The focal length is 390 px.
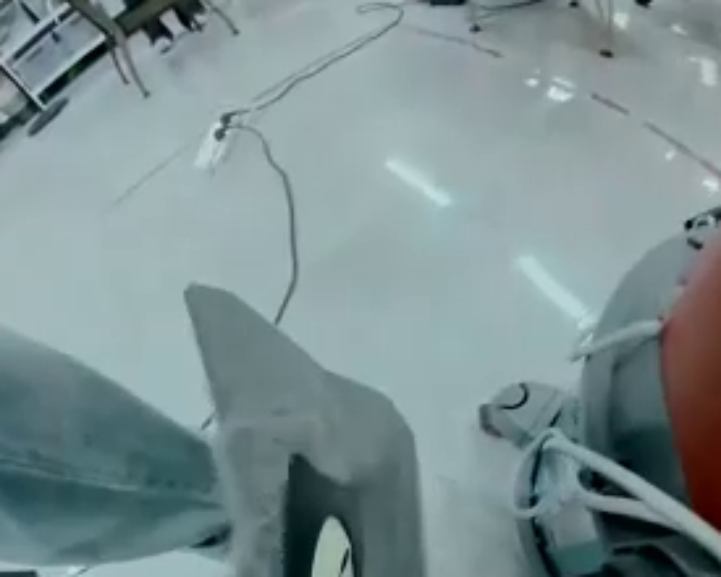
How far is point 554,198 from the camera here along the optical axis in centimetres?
74.3

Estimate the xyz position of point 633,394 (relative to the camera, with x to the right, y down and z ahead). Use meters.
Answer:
(0.158, 0.051, 0.203)

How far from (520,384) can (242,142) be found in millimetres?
1007

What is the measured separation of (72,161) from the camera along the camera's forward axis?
1601mm

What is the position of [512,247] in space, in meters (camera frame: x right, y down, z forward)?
(0.262, -0.076, 0.695)

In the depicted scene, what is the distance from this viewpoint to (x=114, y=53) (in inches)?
81.16

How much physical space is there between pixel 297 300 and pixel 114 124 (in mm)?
1584

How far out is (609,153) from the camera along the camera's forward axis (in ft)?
2.571

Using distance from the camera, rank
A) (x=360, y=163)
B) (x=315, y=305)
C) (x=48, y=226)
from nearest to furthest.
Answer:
(x=315, y=305) → (x=360, y=163) → (x=48, y=226)

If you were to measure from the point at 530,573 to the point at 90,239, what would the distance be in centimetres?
138.5

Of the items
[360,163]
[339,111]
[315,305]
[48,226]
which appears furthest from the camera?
[48,226]

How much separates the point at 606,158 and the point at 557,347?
0.459 meters

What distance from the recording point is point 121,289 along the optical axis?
91.0 cm

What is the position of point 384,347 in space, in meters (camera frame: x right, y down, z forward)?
(0.039, 0.093, 0.636)

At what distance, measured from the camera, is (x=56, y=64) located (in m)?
2.623

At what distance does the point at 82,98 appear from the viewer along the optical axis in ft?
7.360

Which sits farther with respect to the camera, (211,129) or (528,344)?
(211,129)

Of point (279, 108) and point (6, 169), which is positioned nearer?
point (279, 108)

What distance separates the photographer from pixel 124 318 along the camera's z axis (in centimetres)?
84.4

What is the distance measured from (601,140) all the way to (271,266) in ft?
2.429

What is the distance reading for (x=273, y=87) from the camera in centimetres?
129.7

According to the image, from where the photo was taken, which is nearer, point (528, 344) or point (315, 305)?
point (528, 344)

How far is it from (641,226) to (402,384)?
0.512 metres
